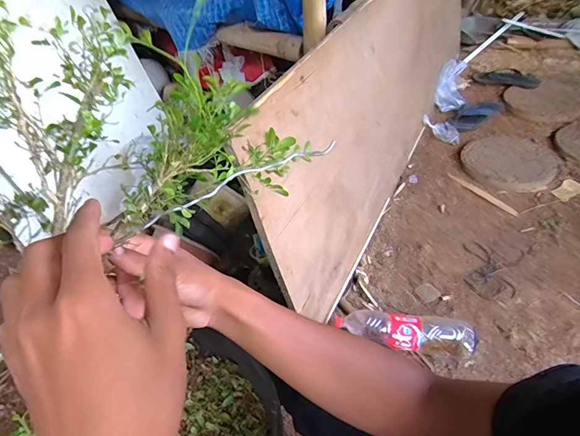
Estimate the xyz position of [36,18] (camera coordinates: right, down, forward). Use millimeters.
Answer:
(-736, -578, 1103)

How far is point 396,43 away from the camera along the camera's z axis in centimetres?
112.4

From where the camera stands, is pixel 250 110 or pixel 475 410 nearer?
pixel 475 410

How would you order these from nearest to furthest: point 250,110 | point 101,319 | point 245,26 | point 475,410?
point 101,319 < point 475,410 < point 250,110 < point 245,26

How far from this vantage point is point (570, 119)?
1.425 metres

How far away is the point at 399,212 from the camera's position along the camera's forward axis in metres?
1.240

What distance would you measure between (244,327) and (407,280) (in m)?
0.802

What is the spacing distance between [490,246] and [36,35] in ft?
3.707

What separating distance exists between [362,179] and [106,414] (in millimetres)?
933

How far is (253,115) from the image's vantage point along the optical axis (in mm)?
594

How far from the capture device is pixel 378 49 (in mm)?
998

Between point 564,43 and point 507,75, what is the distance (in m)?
0.337

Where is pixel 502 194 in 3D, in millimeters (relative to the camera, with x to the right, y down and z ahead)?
(674, -74, 1204)

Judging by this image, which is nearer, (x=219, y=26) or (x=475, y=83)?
(x=219, y=26)

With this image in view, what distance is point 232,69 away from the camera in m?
1.481

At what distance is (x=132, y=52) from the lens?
130.7 centimetres

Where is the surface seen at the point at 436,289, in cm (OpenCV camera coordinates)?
(39.9, 19.5, 103.6)

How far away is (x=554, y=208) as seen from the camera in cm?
112.6

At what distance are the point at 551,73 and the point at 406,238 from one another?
1.191 m

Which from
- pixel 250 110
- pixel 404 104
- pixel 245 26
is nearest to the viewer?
pixel 250 110

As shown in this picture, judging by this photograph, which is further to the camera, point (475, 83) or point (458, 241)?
point (475, 83)

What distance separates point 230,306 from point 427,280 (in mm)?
831

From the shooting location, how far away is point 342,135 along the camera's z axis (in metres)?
0.878
